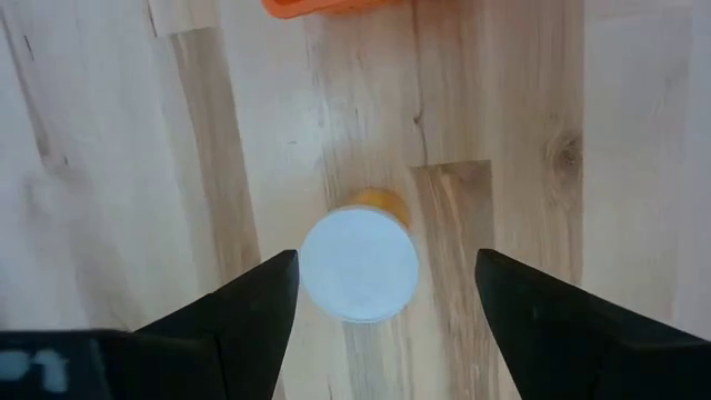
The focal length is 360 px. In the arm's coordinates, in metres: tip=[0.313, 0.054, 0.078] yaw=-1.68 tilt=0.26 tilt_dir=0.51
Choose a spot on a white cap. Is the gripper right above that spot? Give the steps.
White cap: at (359, 262)
Where the gripper would land: (394, 248)
Offset right in the image ~ -0.012 m
Offset up in the image ~ -0.005 m
Image right, in the arm's axes = (cos(yaw), sin(yaw)) = (cos(-1.68), sin(-1.68)) = (-0.109, -0.994)
Image up, in the arm's axes = (-sin(yaw), cos(yaw)) = (0.994, -0.109)
Move = offset right * image right + offset up * image up = -0.012 * (-0.109, -0.994) + (-0.005) * (0.994, -0.109) = (-0.004, 0.012) m
Goal = tip + move = (0.313, 0.054) + (-0.004, 0.012) = (0.309, 0.066) m
Distance to move = sqrt((-0.004)**2 + 0.012**2) = 0.013 m
Lined up (within 0.02 m)? 0.013 < 0.02, so yes
